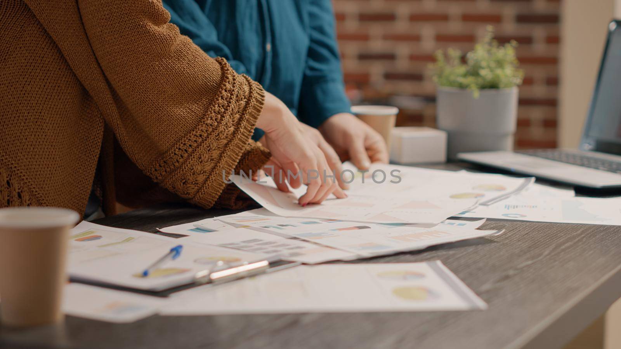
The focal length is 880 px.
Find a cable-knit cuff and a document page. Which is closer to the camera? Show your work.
Cable-knit cuff: at (213, 141), depth ≈ 90.2 cm
Document page: at (334, 291), depth ≈ 72.7 cm
Compare the depths: 72.7 < 90.2
Closer: document page
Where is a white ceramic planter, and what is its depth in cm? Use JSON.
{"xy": [477, 119], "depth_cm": 132.1}
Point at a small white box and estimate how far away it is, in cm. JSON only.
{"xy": [418, 145], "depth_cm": 131.5}
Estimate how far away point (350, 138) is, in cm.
117.9
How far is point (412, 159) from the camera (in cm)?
132.0
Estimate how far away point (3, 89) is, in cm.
87.3
